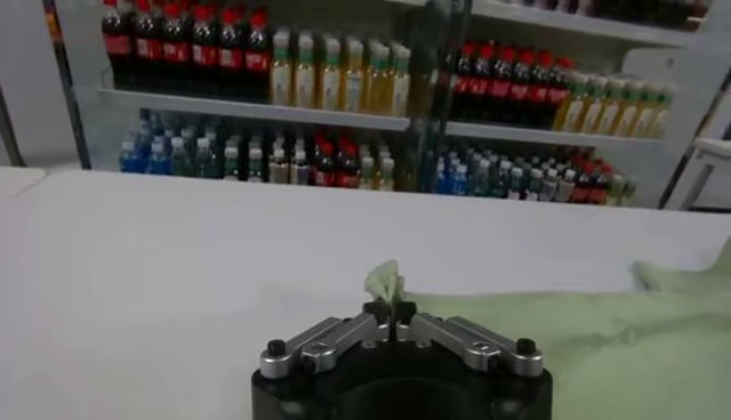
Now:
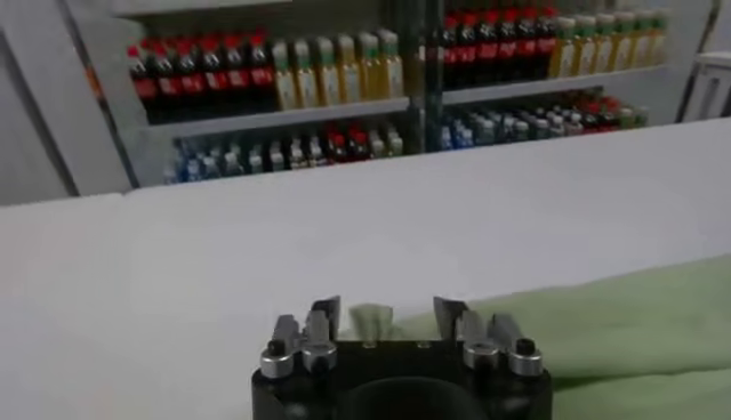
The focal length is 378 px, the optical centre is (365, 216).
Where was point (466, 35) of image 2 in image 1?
[480, 68]
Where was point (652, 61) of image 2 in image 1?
[651, 134]
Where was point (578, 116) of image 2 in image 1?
[572, 173]
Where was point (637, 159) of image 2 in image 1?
[674, 247]
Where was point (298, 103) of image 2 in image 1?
[291, 99]
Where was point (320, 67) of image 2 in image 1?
[322, 67]
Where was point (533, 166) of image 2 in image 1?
[562, 234]
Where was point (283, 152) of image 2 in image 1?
[264, 149]
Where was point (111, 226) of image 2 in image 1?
[13, 215]
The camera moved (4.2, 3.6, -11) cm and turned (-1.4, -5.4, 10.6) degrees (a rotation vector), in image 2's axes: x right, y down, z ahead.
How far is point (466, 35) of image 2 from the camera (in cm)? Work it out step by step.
Same point in image 1: (480, 68)
Lens distortion: small
Corrected for the turn = (480, 68) rotated by (1.4, 5.4, -10.6) degrees = (490, 30)
Parallax in x = 490 − 466 = 24 px
Pixels from centre = 490 − 365 = 125 px
Depth = (focal length × move right − pixels from centre × move ahead) / parallax = (378 × 4.2 − 125 × (-11)) / 24 = (1587.6 − (-1375)) / 24 = 2962.6 / 24 = 123.4 cm
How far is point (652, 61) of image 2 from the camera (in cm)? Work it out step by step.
Same point in image 1: (651, 134)
Lens distortion: small
Corrected for the turn = (651, 134) rotated by (1.4, 5.4, -10.6) degrees = (690, 58)
Parallax in x = 690 − 652 = 38 px
Pixels from centre = 690 − 365 = 325 px
Depth = (focal length × move right − pixels from centre × move ahead) / parallax = (378 × 4.2 − 325 × (-11)) / 38 = (1587.6 − (-3575)) / 38 = 5162.6 / 38 = 135.9 cm
